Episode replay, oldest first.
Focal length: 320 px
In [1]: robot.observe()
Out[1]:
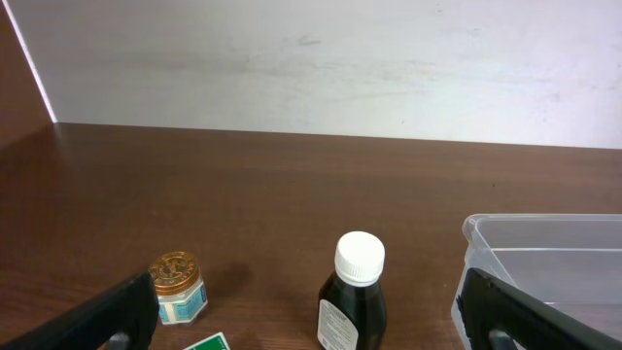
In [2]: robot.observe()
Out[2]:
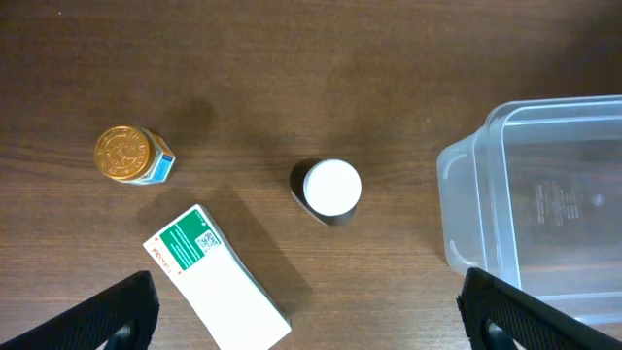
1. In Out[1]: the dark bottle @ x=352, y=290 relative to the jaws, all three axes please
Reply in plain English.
You'd move 0.025m to the right, 0.078m down and 0.073m forward.
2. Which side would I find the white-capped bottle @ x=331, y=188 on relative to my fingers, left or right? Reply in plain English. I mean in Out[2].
My answer: right.
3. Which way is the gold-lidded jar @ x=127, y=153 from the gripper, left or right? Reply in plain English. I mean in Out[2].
It's left for the gold-lidded jar @ x=127, y=153.
